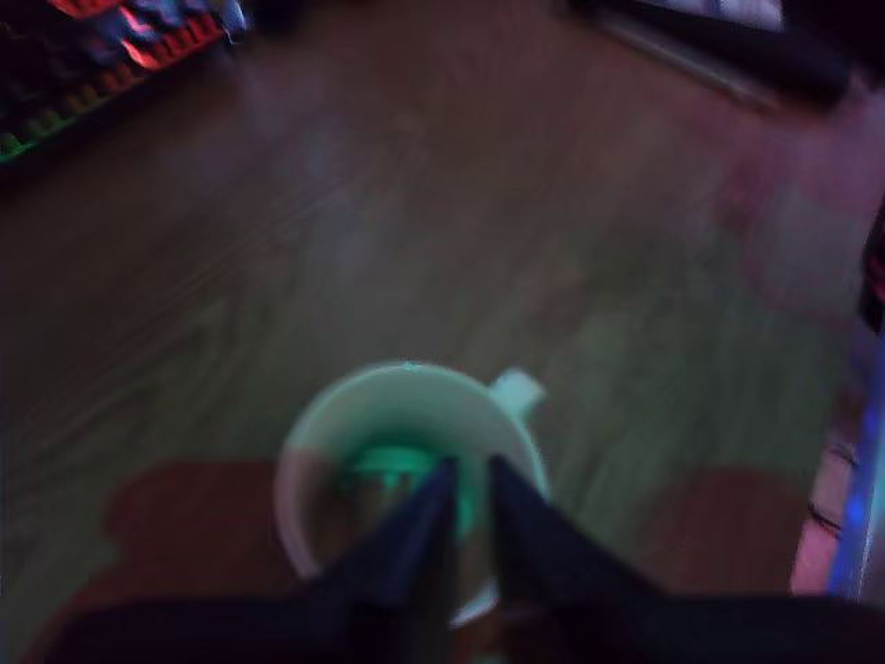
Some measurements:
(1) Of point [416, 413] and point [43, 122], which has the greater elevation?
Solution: point [416, 413]
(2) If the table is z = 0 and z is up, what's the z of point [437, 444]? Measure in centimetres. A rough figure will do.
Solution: 4cm
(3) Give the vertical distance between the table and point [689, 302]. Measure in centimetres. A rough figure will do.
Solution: 0cm
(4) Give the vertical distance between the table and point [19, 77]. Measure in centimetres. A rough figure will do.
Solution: 4cm
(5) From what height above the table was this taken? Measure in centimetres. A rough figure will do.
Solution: 27cm
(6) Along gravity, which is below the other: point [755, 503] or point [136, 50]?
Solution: point [755, 503]
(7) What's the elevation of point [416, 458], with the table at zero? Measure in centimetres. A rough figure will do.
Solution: 3cm
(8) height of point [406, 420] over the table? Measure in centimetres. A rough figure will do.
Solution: 5cm
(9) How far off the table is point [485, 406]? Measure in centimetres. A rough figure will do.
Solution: 7cm
